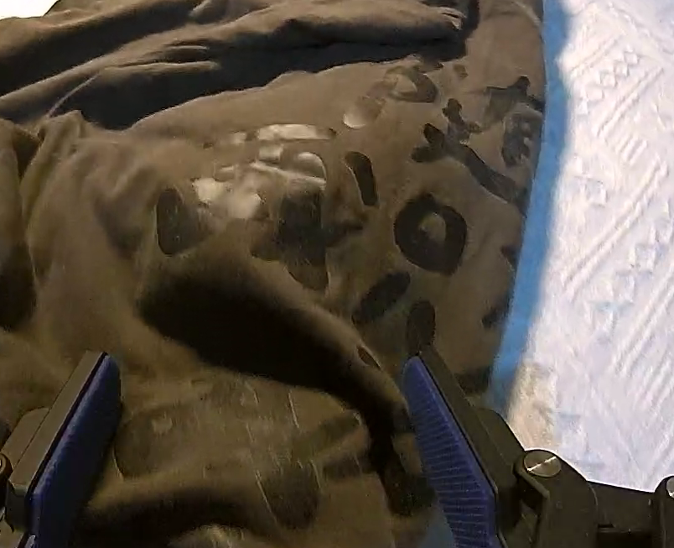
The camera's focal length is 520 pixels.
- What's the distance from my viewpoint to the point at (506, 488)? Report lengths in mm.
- 75 millimetres
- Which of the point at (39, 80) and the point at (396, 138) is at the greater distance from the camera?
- the point at (39, 80)
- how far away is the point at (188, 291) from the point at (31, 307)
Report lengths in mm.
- 48 millimetres
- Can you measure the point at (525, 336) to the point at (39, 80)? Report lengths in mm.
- 218 millimetres
